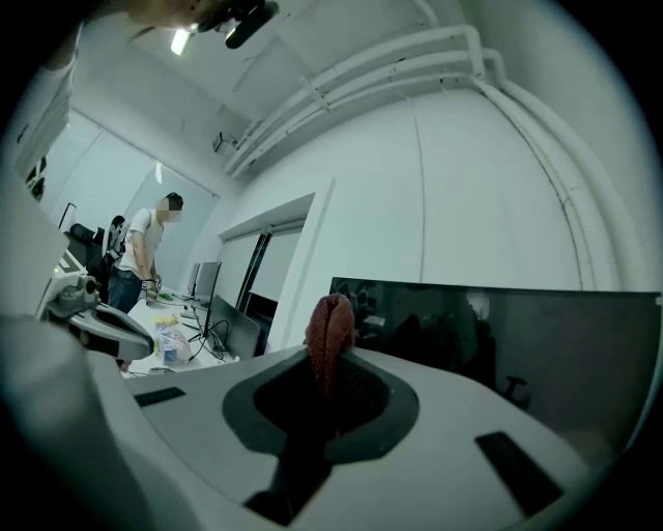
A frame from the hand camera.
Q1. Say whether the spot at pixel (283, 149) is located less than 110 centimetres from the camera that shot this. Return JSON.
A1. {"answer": false}

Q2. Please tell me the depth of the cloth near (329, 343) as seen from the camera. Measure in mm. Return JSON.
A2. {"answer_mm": 91}

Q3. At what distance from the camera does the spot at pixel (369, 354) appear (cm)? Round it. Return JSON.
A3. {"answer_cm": 9}

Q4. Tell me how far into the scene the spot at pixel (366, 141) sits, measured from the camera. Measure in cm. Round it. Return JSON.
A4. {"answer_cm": 83}

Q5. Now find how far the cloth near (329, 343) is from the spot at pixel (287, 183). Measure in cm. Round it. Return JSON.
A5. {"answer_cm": 146}

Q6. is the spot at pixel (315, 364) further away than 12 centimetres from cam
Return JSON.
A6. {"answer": false}

